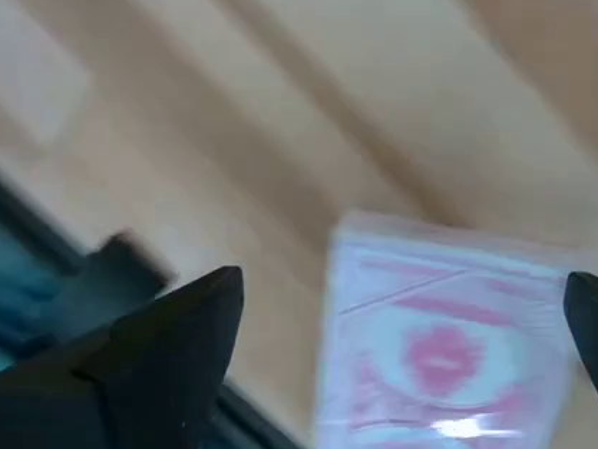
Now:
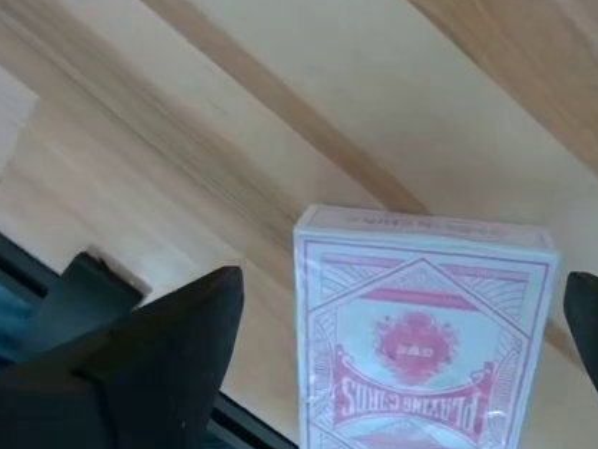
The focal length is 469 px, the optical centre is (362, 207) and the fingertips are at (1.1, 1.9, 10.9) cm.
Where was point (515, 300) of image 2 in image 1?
[547, 320]
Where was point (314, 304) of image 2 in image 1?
[345, 307]
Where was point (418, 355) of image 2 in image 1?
[444, 366]
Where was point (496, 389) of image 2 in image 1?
[521, 408]
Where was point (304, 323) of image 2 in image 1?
[332, 326]
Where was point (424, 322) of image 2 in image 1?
[454, 334]
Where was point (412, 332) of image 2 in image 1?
[440, 343]
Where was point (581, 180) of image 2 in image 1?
out of view
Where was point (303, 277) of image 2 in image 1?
[337, 279]
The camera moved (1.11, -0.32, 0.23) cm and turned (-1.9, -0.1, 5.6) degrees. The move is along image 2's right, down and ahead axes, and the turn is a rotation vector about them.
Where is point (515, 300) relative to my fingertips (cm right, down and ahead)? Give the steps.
Match in image 1: (547, 320)
Lens distortion: small
Corrected for the turn = (547, 320) rotated by (1.9, 0.1, -5.6) degrees = (556, 285)
Parallax in x = 556 - 515 = 41 px
Pixels from centre = 556 - 362 = 194 px
Depth = (focal length * move right - pixels from centre * move ahead) / parallax = (469 * 1.11 - 194 * 0.23) / 41 = (520.59 - 44.62) / 41 = 475.97 / 41 = 11.6 cm
Right of the camera = (x - centre x) * depth / focal length = (515 - 362) * 11.6 / 469 = 3.8 cm
Down from the camera = (y - centre y) * depth / focal length = (300 - 207) * 11.6 / 469 = 2.3 cm
Offset = (right, down, depth) - fingertips = (3.8, 2.3, 11.6) - (1.1, 1.9, 10.9) = (2.7, 0.4, 0.7) cm
If I closed now, would that point be between the fingertips? maybe
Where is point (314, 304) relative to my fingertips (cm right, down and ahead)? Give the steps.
Match in image 1: (345, 307)
Lens distortion: small
Corrected for the turn = (345, 307) rotated by (1.9, 0.1, -5.6) degrees = (355, 292)
Parallax in x = 355 - 314 = 41 px
Pixels from centre = 355 - 362 = -7 px
Depth = (focal length * move right - pixels from centre * move ahead) / parallax = (469 * 1.11 - (-7) * 0.23) / 41 = (520.59 - (-1.61)) / 41 = 522.2 / 41 = 12.7 cm
Right of the camera = (x - centre x) * depth / focal length = (314 - 362) * 12.7 / 469 = -1.3 cm
Down from the camera = (y - centre y) * depth / focal length = (304 - 207) * 12.7 / 469 = 2.6 cm
Offset = (right, down, depth) - fingertips = (-1.3, 2.6, 12.7) - (1.1, 1.9, 10.9) = (-2.4, 0.7, 1.8) cm
If I closed now, would that point be between the fingertips? maybe
